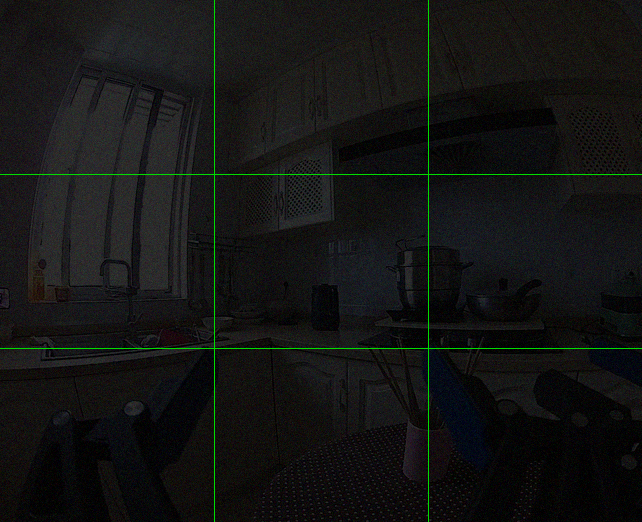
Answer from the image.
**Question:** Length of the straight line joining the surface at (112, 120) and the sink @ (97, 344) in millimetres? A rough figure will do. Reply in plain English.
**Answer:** The real-world distance between the surface at (112, 120) and the sink @ (97, 344) is approximately 1229mm.

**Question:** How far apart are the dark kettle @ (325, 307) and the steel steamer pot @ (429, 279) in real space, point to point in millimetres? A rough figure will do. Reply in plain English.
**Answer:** The steel steamer pot @ (429, 279) lies at a distance from the dark kettle @ (325, 307) of about 540mm.

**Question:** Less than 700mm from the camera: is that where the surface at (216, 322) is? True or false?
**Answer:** false

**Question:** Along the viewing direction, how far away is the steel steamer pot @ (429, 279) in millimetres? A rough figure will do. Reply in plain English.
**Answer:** The depth of the steel steamer pot @ (429, 279) is 1019mm.

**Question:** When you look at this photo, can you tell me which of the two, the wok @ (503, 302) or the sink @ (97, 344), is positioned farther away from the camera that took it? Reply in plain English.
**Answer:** Comparing the sink @ (97, 344) and the wok @ (503, 302), the more distant object is the sink.

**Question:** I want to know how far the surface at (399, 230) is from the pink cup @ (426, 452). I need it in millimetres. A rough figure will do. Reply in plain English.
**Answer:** The segment joining the surface at (399, 230) and the pink cup @ (426, 452) has a length of 1259mm.

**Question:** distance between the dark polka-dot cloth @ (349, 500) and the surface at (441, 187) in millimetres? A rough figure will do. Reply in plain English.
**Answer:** The 3D distance between the dark polka-dot cloth @ (349, 500) and the surface at (441, 187) comes to 1382mm.

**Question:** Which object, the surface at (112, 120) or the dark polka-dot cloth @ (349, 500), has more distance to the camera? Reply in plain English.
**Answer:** Checking the surface at (112, 120) against the dark polka-dot cloth @ (349, 500), the farther from the camera turns out to be the surface at (112, 120).

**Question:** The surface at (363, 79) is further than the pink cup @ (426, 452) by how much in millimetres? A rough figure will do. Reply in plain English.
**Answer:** Relative to the camera, the surface at (363, 79) is deeper than the pink cup @ (426, 452) by 804mm.

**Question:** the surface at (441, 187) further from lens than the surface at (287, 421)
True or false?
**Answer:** true

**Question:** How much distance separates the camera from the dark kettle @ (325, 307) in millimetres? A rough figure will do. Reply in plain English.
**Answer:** The dark kettle @ (325, 307) is at a depth of 1366mm.

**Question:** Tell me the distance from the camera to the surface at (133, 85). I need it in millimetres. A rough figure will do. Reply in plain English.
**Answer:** The camera is separated from the surface at (133, 85) by 1238mm.

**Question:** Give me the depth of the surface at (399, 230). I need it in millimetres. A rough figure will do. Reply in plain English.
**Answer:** In this image, the depth of the surface at (399, 230) is roughly 1487mm.

